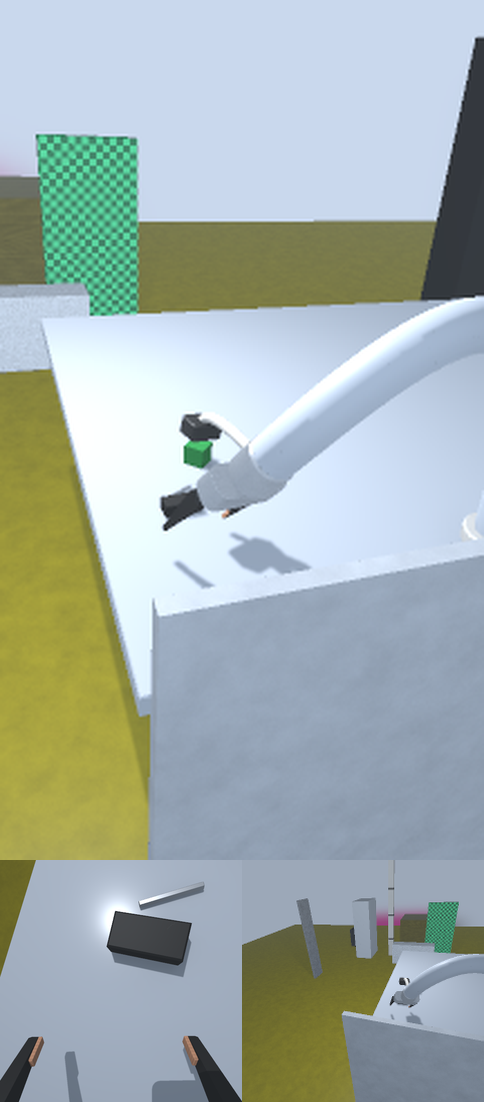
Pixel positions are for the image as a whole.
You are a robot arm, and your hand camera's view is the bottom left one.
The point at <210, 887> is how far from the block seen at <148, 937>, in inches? 2.6 in.
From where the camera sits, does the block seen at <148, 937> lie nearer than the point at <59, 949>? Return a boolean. True
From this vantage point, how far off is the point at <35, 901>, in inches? 6.2 in.
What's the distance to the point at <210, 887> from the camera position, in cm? 13.8 cm.
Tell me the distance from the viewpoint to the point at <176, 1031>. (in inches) 5.3 in.
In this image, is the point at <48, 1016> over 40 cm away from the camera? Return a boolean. False
